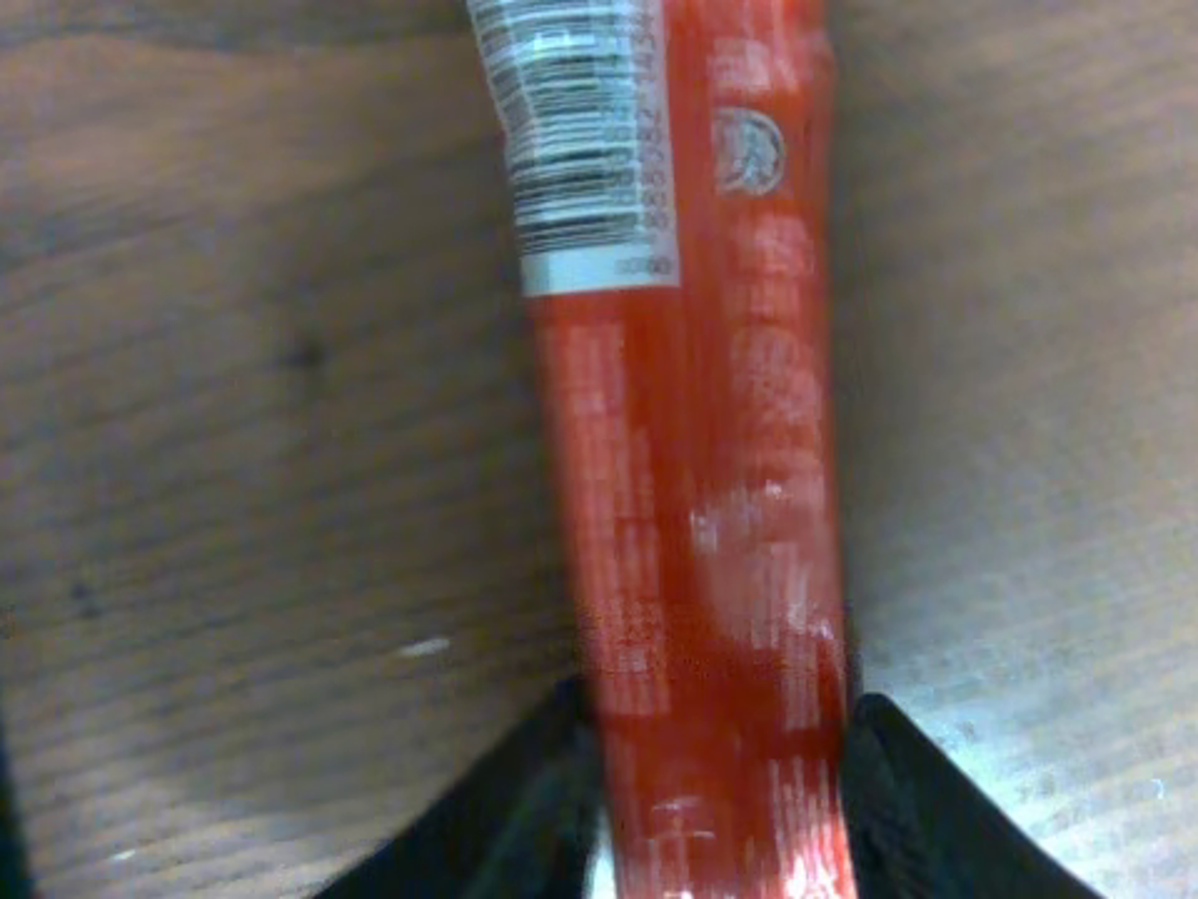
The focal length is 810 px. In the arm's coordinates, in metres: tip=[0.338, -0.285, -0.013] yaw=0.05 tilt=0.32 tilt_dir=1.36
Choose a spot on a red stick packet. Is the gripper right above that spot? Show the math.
Red stick packet: pixel (662, 96)
Going straight down, the gripper lands at: (692, 737)
Offset right in the image ≈ -0.005 m
Offset up in the image ≈ 0.067 m
Image right, in the arm's axes = (cos(yaw), sin(yaw)) = (cos(0.05), sin(0.05)) = (0.999, 0.050)
Image up, in the arm's axes = (-sin(yaw), cos(yaw)) = (-0.050, 0.999)
Move = offset right · image right + offset up · image up = -0.005 · (0.999, 0.050) + 0.067 · (-0.050, 0.999) = (-0.008, 0.067) m
Target = tip + move = (0.338, -0.285) + (-0.008, 0.067) = (0.330, -0.218) m
Length of the move = √((-0.008)² + 0.067²) = 0.067 m
Lined up (within 0.02 m)? 0.067 ≥ 0.02, so no
